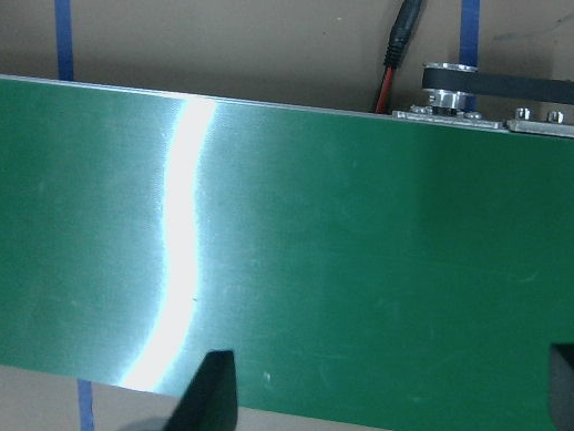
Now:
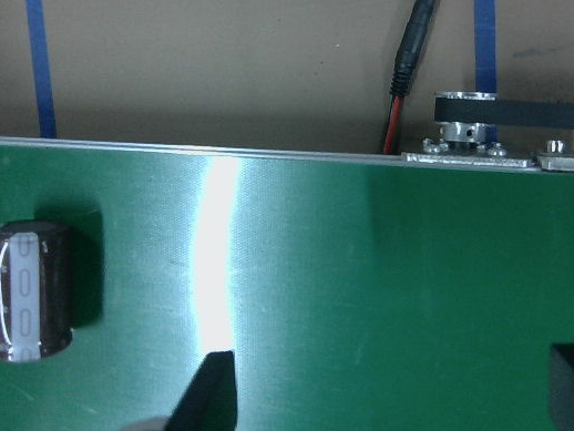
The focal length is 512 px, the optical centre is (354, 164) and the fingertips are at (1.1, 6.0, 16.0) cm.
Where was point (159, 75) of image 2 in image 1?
[173, 34]
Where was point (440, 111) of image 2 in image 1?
[427, 79]
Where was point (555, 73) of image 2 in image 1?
[529, 56]
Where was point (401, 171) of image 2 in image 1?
[391, 125]
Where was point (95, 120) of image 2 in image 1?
[111, 71]
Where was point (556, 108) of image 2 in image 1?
[529, 81]
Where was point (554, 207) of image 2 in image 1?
[519, 163]
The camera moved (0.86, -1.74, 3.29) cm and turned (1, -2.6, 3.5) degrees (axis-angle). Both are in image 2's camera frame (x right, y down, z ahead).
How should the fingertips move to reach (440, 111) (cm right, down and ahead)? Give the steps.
In image 1: (427, 79)
Lens distortion: small
Without the rotation = (427, 79) rotated by (-1, 2.6, -3.5) degrees = (446, 83)
Shift in y = 83 - 111 = -28 px
Pixels from centre = 83 - 164 = -81 px
Depth = (focal length · move down - pixels from centre · move ahead) / shift = (512 · (-1.74) - (-81) · 3.29) / (-28) = (-890.88 - (-266.49)) / (-28) = -624.39 / (-28) = 22.3 cm
Right of the camera = (x - centre x) · depth / focal length = (440 - 354) · 22.3 / 512 = 3.7 cm
Down from the camera = (y - centre y) · depth / focal length = (111 - 164) · 22.3 / 512 = -2.3 cm
From the fingertips = (right, down, depth) - fingertips = (3.7, -2.3, 22.3) - (1.1, 6.0, 16.0) = (2.6, -8.3, 6.3) cm
Would the fingertips close on that exact spot? no
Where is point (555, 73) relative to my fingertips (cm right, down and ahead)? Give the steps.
In image 1: (529, 56)
Lens distortion: small
Without the rotation = (529, 56) rotated by (-1, 2.6, -3.5) degrees = (548, 52)
Shift in y = 52 - 73 = -21 px
Pixels from centre = 52 - 164 = -112 px
Depth = (focal length · move down - pixels from centre · move ahead) / shift = (512 · (-1.74) - (-112) · 3.29) / (-21) = (-890.88 - (-368.48)) / (-21) = -522.4 / (-21) = 24.9 cm
Right of the camera = (x - centre x) · depth / focal length = (555 - 354) · 24.9 / 512 = 9.8 cm
Down from the camera = (y - centre y) · depth / focal length = (73 - 164) · 24.9 / 512 = -4.4 cm
From the fingertips = (right, down, depth) - fingertips = (9.8, -4.4, 24.9) - (1.1, 6.0, 16.0) = (8.7, -10.4, 8.9) cm
Would the fingertips close on that exact spot? no
